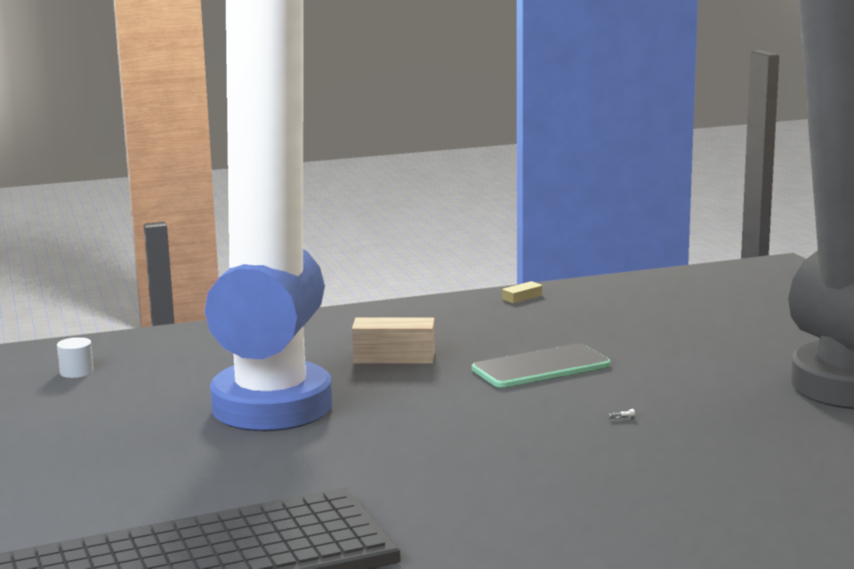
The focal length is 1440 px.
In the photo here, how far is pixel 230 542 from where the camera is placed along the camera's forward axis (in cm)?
118.2

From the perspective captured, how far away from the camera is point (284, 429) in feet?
4.753

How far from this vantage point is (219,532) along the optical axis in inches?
47.21

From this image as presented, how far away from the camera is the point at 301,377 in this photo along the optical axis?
1477mm

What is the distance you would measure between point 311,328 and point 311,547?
59.4 centimetres

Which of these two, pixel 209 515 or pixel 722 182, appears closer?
pixel 209 515

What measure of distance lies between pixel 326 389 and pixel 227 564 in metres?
0.350

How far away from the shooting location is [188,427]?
4.794 feet

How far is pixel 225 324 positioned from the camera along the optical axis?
142.7 cm

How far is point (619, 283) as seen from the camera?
1.900 meters

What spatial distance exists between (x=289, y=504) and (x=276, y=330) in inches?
8.88

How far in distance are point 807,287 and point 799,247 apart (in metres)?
3.370

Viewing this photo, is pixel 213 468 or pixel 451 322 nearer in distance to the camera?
pixel 213 468

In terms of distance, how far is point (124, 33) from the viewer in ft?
12.579

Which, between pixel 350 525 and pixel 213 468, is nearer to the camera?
pixel 350 525

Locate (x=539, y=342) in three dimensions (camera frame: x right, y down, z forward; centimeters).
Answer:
(13.1, 6.8, 168.4)

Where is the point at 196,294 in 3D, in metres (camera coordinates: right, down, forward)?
(-0.654, 0.029, 4.095)
